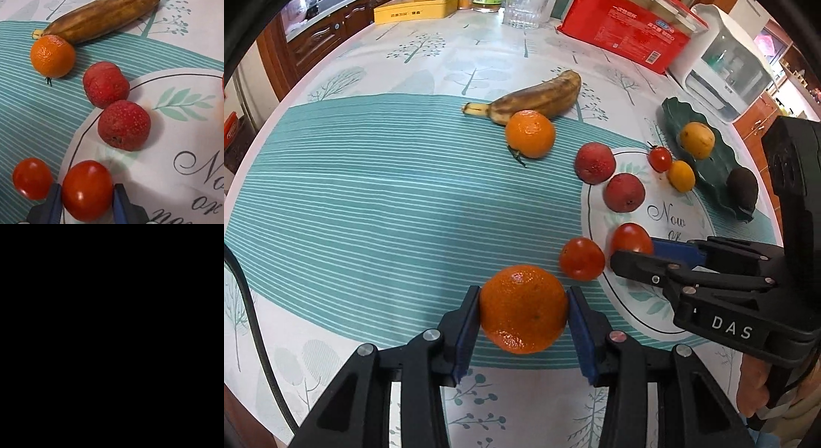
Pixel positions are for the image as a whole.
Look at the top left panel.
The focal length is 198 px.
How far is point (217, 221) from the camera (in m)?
0.102
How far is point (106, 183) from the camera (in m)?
0.111
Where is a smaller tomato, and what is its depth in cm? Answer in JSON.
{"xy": [31, 178], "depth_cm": 12.7}
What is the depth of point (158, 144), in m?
0.132
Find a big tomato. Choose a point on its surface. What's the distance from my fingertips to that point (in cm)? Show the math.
Where the fingertips would meet: at (88, 191), depth ≈ 12.9 cm
Big tomato: at (87, 190), depth ≈ 10.6 cm
Forward = object depth - fingertip depth = 10.6 - 12.9 = -2.3 cm
Right of the fingertips ≈ -0.1 cm
Down from the fingertips ≈ -0.7 cm
Total distance = √(forward² + right² + down²) = √((-2.3)² + (-0.1)² + (-0.7)²) = 2.4 cm
